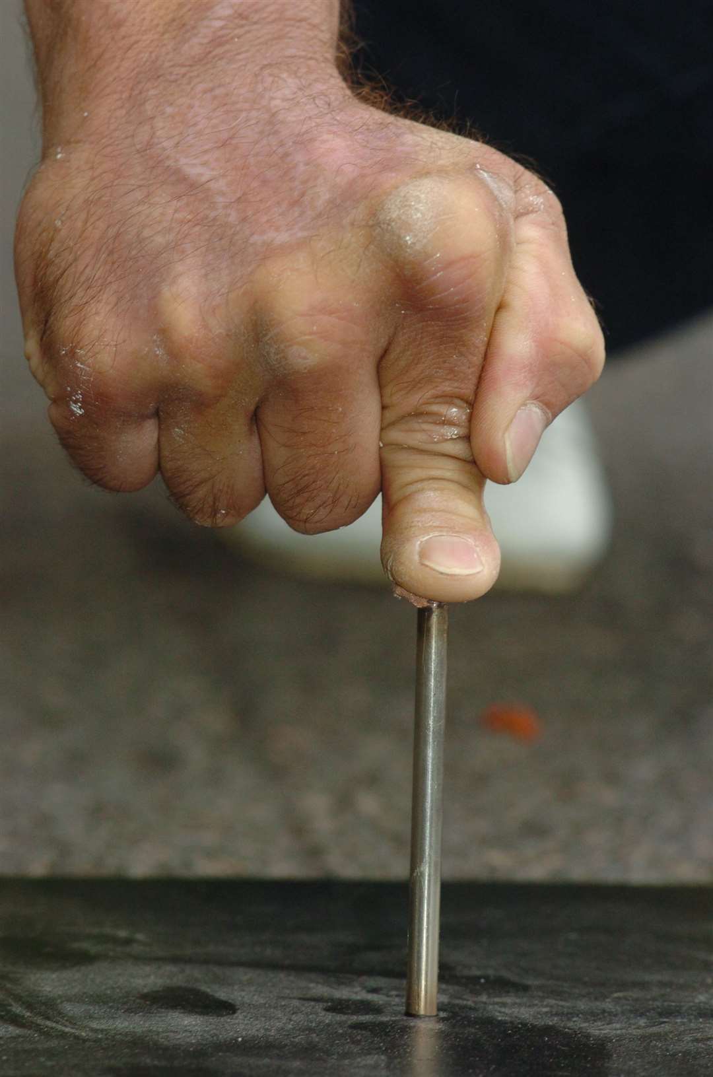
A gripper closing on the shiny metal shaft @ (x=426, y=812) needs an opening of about 0.5 cm.
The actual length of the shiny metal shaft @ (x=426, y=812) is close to 7.6 cm.
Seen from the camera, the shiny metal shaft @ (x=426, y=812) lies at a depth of 33.5 cm.
